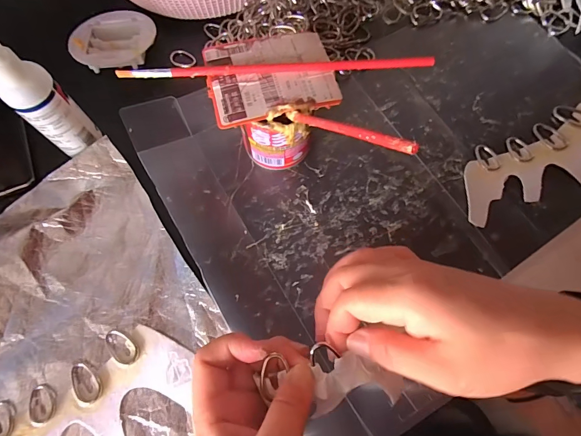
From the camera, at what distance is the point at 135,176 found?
339 millimetres

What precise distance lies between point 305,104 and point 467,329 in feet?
0.635

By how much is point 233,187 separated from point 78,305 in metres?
0.168

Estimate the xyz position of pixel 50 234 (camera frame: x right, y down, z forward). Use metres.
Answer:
(-0.216, 0.015, 0.316)

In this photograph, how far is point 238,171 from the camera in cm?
34.4

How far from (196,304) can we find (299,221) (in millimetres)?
114

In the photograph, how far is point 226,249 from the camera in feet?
1.008

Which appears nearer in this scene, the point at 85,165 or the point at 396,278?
the point at 396,278

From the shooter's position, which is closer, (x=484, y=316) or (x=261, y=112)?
(x=484, y=316)

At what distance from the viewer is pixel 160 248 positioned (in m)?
0.314

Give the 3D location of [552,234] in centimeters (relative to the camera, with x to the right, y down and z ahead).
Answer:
(23.1, 1.4, 32.2)

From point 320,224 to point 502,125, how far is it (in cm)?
20.6

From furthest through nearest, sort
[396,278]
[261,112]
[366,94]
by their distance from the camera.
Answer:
[366,94], [261,112], [396,278]

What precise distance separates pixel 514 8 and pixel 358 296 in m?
0.406

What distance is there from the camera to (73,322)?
0.295m

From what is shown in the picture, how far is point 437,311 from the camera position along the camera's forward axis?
0.554 ft

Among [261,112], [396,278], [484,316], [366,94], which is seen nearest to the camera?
[484,316]

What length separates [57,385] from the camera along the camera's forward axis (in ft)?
0.909

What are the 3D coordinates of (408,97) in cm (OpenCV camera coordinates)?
(11.8, -12.0, 36.4)

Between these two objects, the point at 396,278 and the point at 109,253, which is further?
the point at 109,253

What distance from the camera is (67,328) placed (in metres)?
0.293

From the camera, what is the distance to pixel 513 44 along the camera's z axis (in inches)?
15.54

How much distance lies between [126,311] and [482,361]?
26.3 centimetres
